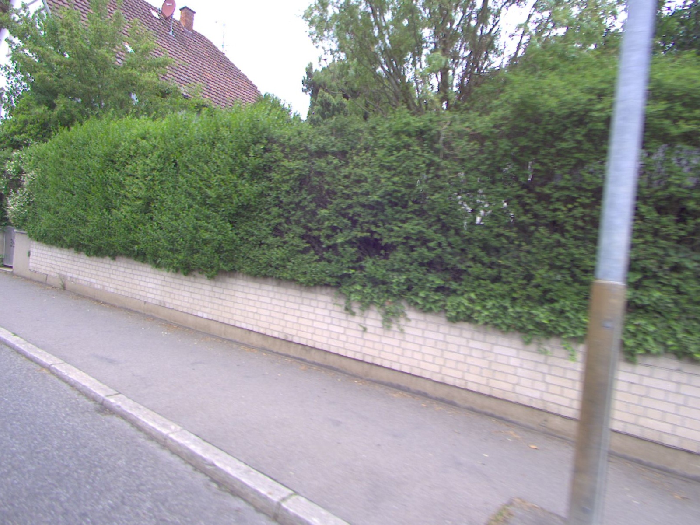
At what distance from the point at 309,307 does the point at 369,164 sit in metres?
1.90

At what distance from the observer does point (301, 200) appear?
6.20 metres

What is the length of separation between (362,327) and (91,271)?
6.53 metres

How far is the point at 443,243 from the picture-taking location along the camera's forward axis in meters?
4.75

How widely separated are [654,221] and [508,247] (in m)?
1.21

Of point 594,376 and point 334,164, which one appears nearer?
point 594,376

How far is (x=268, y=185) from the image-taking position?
5766mm

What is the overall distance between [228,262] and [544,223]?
13.9 ft

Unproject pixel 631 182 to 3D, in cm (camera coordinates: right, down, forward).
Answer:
(143, -39, 216)

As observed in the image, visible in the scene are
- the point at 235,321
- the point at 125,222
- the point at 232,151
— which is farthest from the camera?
the point at 125,222

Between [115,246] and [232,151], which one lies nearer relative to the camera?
[232,151]

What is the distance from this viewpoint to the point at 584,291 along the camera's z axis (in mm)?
3740

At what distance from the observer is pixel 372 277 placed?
16.7 feet

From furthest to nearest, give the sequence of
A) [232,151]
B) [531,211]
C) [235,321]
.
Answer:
[235,321] > [232,151] > [531,211]

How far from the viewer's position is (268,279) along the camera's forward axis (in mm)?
5991

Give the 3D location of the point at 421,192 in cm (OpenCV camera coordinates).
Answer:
(76, -71, 452)

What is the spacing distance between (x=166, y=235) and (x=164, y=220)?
0.40 meters

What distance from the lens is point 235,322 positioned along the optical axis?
6.33m

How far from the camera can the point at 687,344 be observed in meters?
3.29

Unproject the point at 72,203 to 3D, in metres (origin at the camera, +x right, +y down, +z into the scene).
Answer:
(-5.29, -1.09, 8.45)

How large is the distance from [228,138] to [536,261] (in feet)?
14.1

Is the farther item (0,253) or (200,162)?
(0,253)

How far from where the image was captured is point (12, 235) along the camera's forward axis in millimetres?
11875
